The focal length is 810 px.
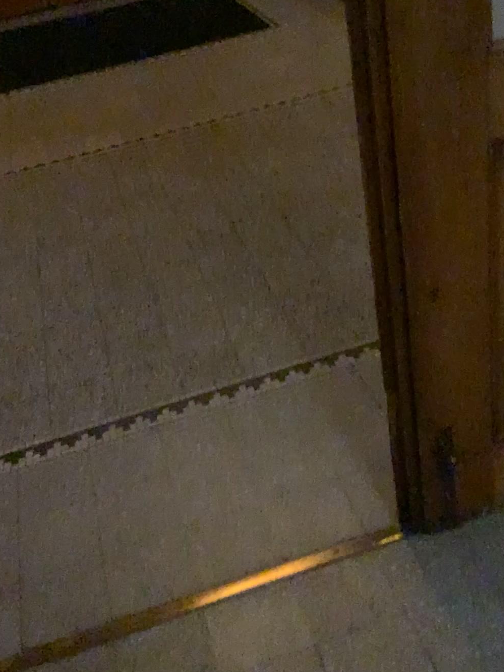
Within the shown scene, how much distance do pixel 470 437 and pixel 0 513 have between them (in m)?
1.22

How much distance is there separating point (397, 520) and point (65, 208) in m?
2.38

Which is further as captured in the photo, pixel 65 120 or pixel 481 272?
pixel 65 120

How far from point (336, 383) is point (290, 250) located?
2.67ft

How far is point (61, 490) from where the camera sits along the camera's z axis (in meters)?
2.18

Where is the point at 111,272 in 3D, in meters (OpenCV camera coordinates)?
(-0.54, -0.24, 3.10)

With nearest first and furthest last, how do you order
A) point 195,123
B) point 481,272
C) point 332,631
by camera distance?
1. point 481,272
2. point 332,631
3. point 195,123

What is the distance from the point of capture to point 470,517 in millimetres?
1856

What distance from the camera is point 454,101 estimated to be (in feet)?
4.29

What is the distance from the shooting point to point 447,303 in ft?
5.00

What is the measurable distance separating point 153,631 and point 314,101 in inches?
125

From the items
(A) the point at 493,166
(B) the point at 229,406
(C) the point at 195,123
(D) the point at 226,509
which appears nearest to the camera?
(A) the point at 493,166

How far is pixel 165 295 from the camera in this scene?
114 inches

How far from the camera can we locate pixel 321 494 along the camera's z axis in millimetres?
2008

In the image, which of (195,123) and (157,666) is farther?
(195,123)

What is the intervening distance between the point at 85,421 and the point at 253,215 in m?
1.28

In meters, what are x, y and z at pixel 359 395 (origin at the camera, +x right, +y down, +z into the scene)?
(0.30, 0.17, 2.29)

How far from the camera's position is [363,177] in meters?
1.39

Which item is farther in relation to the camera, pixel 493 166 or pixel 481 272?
pixel 481 272

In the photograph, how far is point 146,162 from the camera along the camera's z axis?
158 inches

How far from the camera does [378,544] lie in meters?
1.85

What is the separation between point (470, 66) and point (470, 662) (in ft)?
3.62

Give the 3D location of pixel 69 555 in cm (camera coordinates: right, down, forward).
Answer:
(-44, 53, 198)
